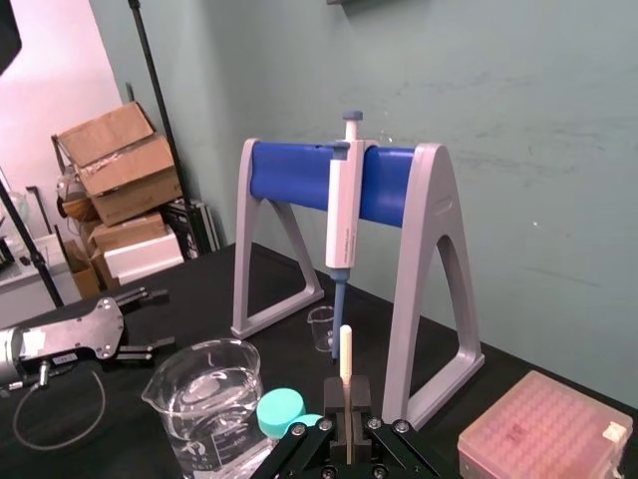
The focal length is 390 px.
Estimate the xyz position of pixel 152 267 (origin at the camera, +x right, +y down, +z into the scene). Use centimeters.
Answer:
(-77.0, 9.9, 176.3)

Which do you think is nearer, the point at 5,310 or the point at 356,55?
the point at 356,55

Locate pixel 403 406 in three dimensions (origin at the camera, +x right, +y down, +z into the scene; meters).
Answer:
(0.075, 0.149, 0.363)

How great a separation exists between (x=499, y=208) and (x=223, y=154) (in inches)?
44.19

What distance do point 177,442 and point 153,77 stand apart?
105.4cm

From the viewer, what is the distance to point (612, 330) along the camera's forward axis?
2.091 feet

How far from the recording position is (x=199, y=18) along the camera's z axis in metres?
1.32

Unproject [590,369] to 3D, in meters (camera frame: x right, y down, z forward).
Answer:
(0.475, 0.220, 0.689)

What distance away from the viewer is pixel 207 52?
1.36m

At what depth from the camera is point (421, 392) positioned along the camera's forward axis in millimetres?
416

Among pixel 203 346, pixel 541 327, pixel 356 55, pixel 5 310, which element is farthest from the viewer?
pixel 5 310

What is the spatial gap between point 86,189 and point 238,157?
2.367 ft

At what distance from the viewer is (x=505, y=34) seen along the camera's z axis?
1.999 ft

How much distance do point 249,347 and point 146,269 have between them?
1577 mm

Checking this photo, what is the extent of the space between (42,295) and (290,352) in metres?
1.01

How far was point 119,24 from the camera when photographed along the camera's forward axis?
1.97 m

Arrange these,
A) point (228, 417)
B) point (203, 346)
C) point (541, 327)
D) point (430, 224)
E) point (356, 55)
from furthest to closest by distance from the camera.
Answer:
point (356, 55) > point (541, 327) > point (203, 346) > point (430, 224) > point (228, 417)

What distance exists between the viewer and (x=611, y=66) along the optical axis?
524 millimetres

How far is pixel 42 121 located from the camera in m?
2.22

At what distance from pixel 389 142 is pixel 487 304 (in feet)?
1.33

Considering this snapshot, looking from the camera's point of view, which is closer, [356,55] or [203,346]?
[203,346]

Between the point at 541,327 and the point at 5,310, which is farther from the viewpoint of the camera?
the point at 5,310

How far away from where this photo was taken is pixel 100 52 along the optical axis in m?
2.29
